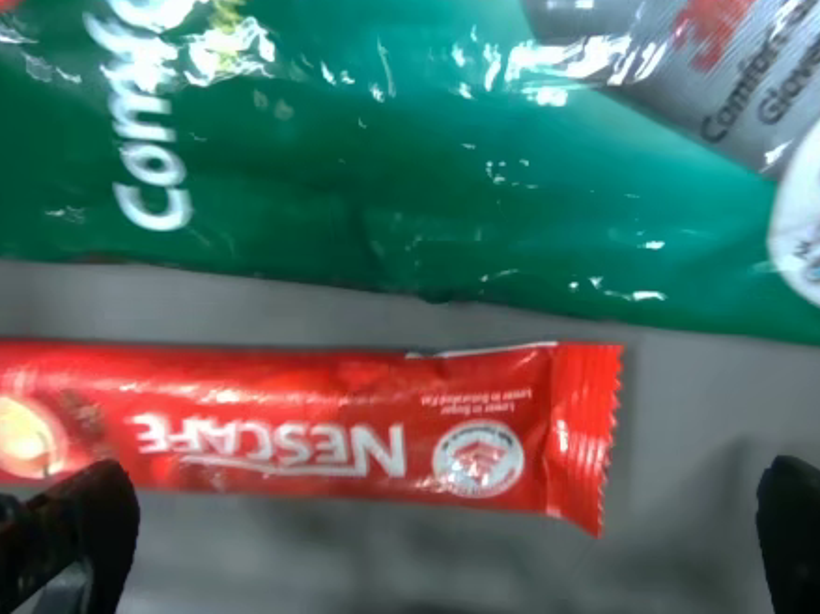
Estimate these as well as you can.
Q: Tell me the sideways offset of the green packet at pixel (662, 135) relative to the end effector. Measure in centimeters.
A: 2.9 cm to the right
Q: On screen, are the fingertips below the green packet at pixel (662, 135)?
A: yes
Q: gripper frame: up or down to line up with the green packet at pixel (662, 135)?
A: up
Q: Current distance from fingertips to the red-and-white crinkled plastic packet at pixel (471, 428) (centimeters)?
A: ~1.1 cm
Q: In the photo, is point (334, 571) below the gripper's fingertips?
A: yes
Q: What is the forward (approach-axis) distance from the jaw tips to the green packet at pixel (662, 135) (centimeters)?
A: ~1.0 cm
